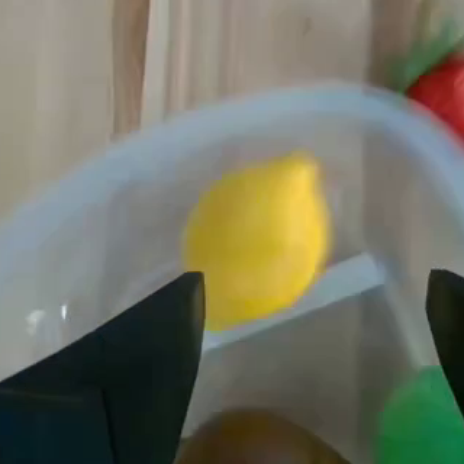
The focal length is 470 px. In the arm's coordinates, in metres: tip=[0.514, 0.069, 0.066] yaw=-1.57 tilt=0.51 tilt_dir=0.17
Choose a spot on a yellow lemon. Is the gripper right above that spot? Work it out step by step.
Yellow lemon: pixel (257, 238)
Going straight down, the gripper lands at: (322, 287)
Gap right in the picture ≈ -0.018 m
Gap up in the picture ≈ 0.014 m
Picture right, in the arm's axes = (cos(yaw), sin(yaw)) = (cos(-1.57), sin(-1.57)) = (0.001, -1.000)
Picture up, in the arm's axes = (-sin(yaw), cos(yaw)) = (1.000, 0.001)
Move = gap right × picture right + gap up × picture up = -0.018 × (0.001, -1.000) + 0.014 × (1.000, 0.001) = (0.014, 0.018) m
Target = tip + move = (0.514, 0.069) + (0.014, 0.018) = (0.528, 0.087) m
Length of the move = √(0.014² + 0.018²) = 0.023 m
Lined up (within 0.02 m)? 0.023 ≥ 0.02, so no
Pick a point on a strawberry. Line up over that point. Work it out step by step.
Strawberry: pixel (458, 86)
Going straight down, the gripper lands at: (322, 287)
Gap right in the picture ≈ 0.044 m
Gap up in the picture ≈ 0.063 m
Picture right, in the arm's axes = (cos(yaw), sin(yaw)) = (cos(-1.57), sin(-1.57)) = (0.001, -1.000)
Picture up, in the arm's axes = (-sin(yaw), cos(yaw)) = (1.000, 0.001)
Move = gap right × picture right + gap up × picture up = 0.044 × (0.001, -1.000) + 0.063 × (1.000, 0.001) = (0.063, -0.044) m
Target = tip + move = (0.514, 0.069) + (0.063, -0.044) = (0.577, 0.025) m
Length of the move = √(0.063² + (-0.044)²) = 0.077 m
Lined up already (within 0.02 m)? 0.077 ≥ 0.02, so no
